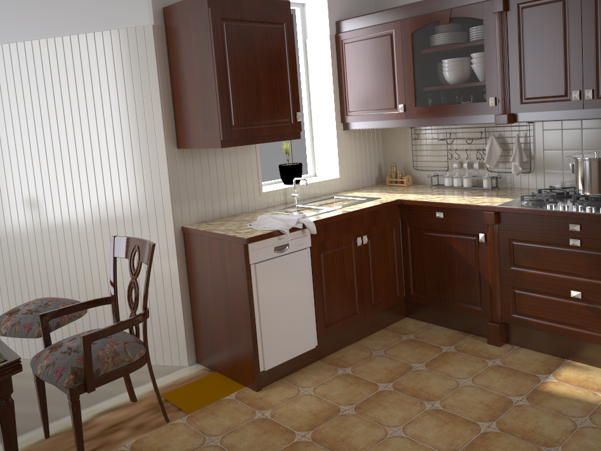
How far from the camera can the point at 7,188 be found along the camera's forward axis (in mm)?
3445

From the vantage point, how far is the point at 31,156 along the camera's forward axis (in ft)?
11.0

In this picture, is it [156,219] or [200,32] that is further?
[156,219]

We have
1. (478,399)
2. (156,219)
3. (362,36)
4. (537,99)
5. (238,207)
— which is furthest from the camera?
(362,36)

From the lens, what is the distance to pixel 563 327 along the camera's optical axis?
2.98m

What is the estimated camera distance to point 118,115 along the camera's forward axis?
3.14m

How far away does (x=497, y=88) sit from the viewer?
10.1 feet

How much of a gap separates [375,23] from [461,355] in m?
2.15

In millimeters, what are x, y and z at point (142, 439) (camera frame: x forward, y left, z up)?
(2617, 708, -958)

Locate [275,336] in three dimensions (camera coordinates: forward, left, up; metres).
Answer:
(2.99, 0.13, -0.58)

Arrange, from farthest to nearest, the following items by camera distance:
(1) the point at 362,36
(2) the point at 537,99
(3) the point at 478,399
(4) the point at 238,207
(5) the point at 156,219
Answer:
(1) the point at 362,36 > (4) the point at 238,207 > (5) the point at 156,219 > (2) the point at 537,99 > (3) the point at 478,399

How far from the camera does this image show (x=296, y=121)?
313 cm

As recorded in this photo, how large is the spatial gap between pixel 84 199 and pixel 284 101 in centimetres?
133

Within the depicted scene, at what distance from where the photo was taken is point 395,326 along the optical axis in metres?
3.66

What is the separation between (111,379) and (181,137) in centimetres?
143

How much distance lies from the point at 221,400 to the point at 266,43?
1.86 meters

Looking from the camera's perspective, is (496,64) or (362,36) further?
(362,36)

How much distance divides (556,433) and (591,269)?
2.79ft

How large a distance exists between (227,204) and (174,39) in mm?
1016

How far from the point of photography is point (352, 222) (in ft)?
10.9

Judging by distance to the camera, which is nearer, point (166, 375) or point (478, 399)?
point (478, 399)

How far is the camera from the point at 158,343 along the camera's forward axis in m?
3.38

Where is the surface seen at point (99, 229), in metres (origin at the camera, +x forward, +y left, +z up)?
(3.33, 1.19, -0.02)
